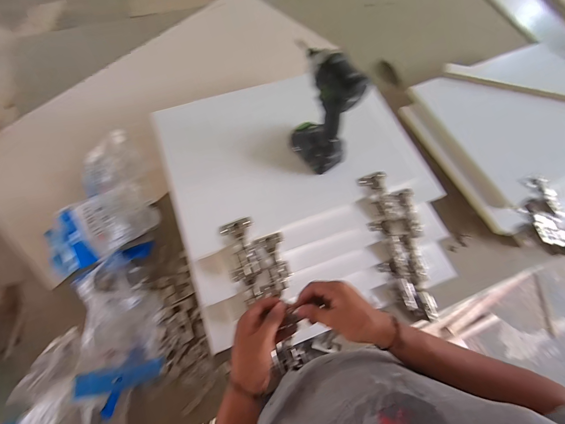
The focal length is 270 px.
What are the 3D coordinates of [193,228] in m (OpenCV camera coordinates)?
(-0.192, 0.035, 0.586)

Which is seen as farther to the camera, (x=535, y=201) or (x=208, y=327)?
(x=535, y=201)

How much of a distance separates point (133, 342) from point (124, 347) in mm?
17

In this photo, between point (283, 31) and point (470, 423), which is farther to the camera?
point (283, 31)

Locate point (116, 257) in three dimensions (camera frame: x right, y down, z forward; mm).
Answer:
(-355, 99, 583)

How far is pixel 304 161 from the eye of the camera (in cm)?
62.3

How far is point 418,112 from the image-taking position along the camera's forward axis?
0.759m

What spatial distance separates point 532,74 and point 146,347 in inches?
58.06

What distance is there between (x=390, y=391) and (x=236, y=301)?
0.349m

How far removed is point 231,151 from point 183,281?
32.5 cm

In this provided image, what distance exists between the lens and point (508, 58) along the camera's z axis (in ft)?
3.425

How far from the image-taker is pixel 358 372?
0.333 meters

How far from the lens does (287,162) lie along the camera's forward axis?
63.4cm

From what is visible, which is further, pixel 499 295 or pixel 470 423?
pixel 499 295

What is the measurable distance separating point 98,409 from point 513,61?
5.293 feet

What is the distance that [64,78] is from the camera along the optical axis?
1.149 metres

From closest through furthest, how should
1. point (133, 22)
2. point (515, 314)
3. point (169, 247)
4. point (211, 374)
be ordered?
1. point (211, 374)
2. point (169, 247)
3. point (133, 22)
4. point (515, 314)

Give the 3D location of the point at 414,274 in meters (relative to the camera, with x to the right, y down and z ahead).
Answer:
(0.298, 0.141, 0.612)

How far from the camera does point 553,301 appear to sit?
4.772ft

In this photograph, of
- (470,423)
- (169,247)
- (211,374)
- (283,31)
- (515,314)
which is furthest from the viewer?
(515,314)

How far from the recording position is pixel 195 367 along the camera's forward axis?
0.553 meters

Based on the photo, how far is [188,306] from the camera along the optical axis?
1.927 ft

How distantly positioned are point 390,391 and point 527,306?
168.9 cm
